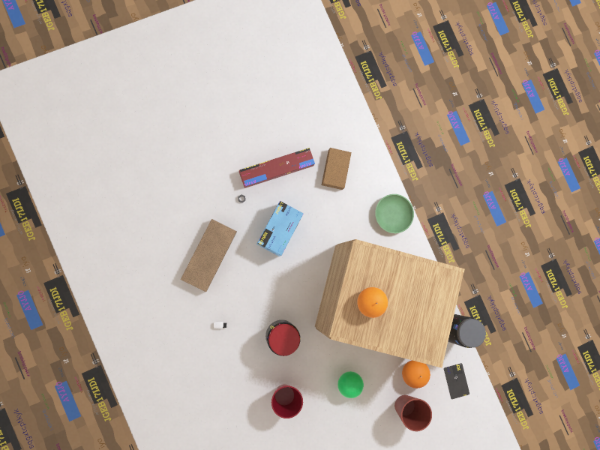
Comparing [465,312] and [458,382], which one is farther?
[465,312]

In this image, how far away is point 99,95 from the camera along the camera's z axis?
4.775 feet

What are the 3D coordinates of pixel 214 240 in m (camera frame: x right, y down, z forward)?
(-0.220, 0.039, 1.426)

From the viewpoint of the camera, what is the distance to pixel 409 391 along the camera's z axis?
1483 mm

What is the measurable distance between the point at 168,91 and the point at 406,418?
41.79 inches

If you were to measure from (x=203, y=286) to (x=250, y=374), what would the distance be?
0.259 m

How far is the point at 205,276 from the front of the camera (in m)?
1.416

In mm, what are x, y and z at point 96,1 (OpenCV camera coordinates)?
(-866, -949, 2373)

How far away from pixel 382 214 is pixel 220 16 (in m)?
0.692

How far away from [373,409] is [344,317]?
37.0 centimetres

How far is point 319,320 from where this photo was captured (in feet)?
4.639

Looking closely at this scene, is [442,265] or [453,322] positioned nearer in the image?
[442,265]

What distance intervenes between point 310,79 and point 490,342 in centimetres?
152.5

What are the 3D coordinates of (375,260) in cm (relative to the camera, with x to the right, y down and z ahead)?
(17.1, 8.1, 126.2)

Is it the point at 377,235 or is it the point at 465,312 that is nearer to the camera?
the point at 377,235

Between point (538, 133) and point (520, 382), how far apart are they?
112.1 centimetres

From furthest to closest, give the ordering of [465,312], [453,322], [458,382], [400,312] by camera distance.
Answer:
[465,312] > [458,382] > [453,322] > [400,312]

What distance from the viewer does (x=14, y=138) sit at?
142.2cm

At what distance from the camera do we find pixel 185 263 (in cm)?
144.4

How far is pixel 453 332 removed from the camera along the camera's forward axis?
138.0 cm

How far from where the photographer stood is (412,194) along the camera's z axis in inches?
96.83

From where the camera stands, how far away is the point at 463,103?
252.2 cm

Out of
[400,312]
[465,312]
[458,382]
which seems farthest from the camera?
[465,312]
